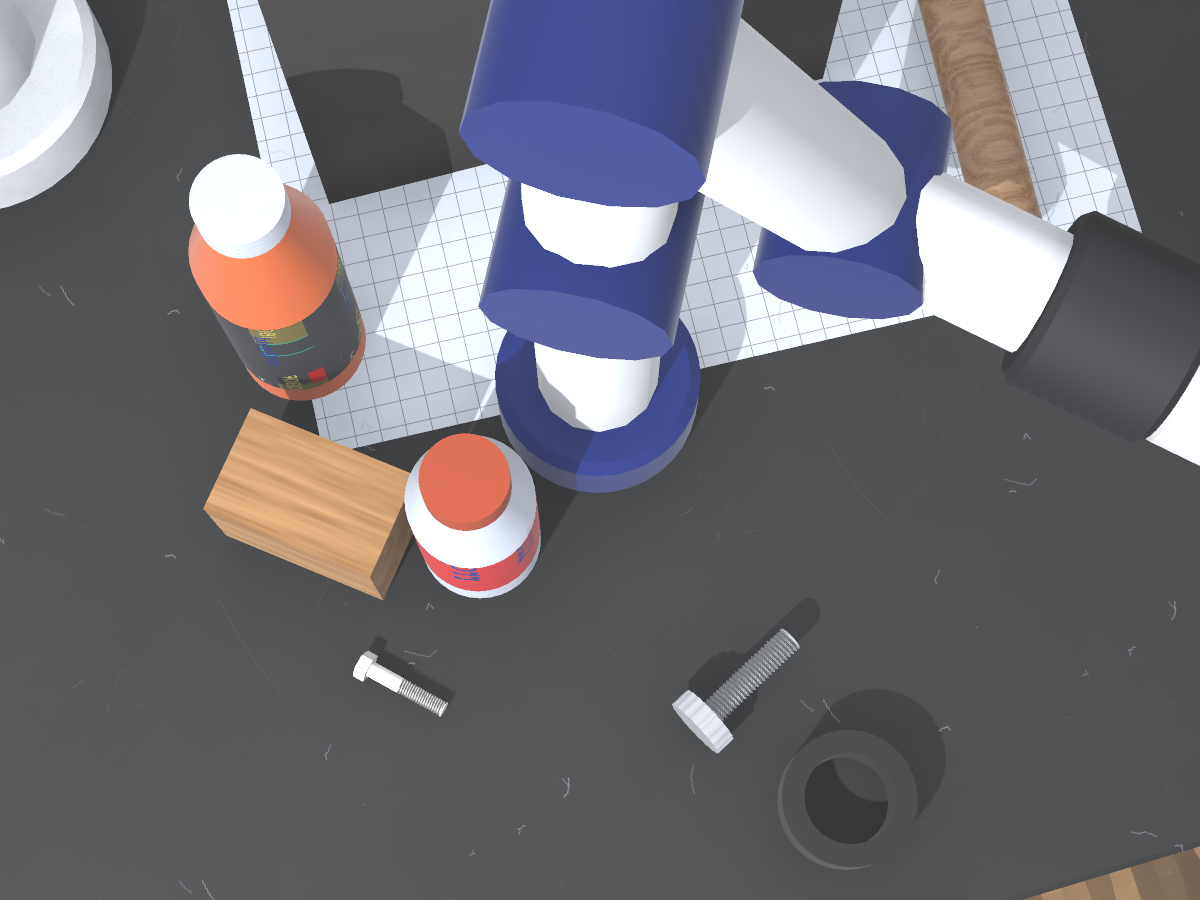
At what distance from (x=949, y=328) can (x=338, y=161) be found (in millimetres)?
240

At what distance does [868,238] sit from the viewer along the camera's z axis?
2.164 feet

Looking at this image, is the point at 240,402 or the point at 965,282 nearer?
the point at 965,282

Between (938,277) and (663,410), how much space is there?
0.394 ft

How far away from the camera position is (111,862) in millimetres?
743

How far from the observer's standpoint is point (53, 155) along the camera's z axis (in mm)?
783

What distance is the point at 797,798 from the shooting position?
2.394 ft

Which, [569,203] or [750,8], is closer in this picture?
[569,203]

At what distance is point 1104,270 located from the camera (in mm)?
663

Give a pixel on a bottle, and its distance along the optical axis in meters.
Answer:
[474, 515], 0.672 meters

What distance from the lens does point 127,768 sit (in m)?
0.751

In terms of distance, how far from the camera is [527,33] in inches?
17.75

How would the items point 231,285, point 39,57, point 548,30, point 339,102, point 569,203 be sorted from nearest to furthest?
point 548,30 → point 569,203 → point 231,285 → point 339,102 → point 39,57

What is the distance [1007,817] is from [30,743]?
0.355m

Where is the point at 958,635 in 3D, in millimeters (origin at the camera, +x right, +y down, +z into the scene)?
(132, 68, 763)

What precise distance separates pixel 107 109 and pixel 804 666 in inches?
13.58

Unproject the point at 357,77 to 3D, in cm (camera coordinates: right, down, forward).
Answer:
(-8.2, -12.7, 70.4)

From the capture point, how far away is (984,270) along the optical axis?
2.208ft
